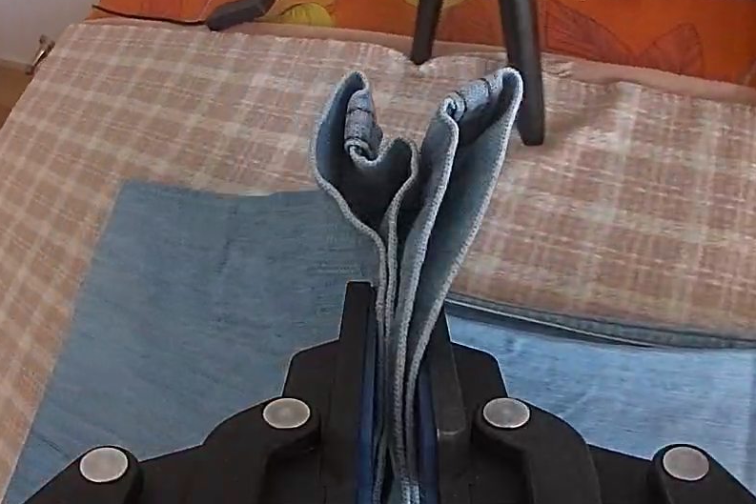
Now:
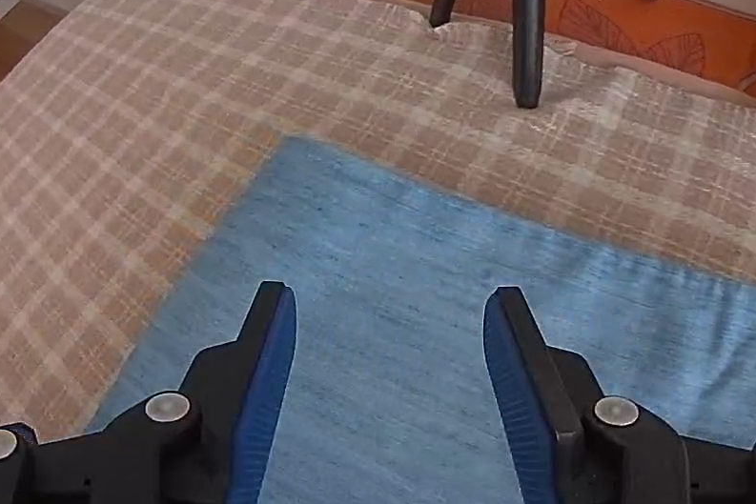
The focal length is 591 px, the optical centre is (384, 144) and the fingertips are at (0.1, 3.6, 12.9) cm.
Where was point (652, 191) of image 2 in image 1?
[678, 218]
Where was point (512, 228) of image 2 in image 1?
[547, 285]
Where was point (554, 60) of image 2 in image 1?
[552, 85]
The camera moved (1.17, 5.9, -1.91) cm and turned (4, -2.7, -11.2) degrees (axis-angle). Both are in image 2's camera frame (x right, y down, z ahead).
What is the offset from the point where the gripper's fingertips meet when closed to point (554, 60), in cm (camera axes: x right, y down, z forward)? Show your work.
Match in image 1: (552, 85)
Lens distortion: small
Without the rotation = (552, 85) rotated by (-4, 2.7, 11.2) degrees = (586, 162)
Disparity in y = 162 - 60 = 102 px
Pixels from centre = 162 - 144 = 18 px
Depth = (focal length · move down - pixels from centre · move ahead) / disparity = (591 · 5.9 - 18 · (-1.91)) / 102 = (3486.9 - (-34.38)) / 102 = 3521.28 / 102 = 34.5 cm
Right of the camera ≈ 10.3 cm
Down from the camera ≈ -5.1 cm
Offset = (right, down, depth) - fingertips = (10.3, -5.1, 34.5) - (0.1, 3.6, 12.9) = (10.2, -8.7, 21.6) cm
Between the fingers? no
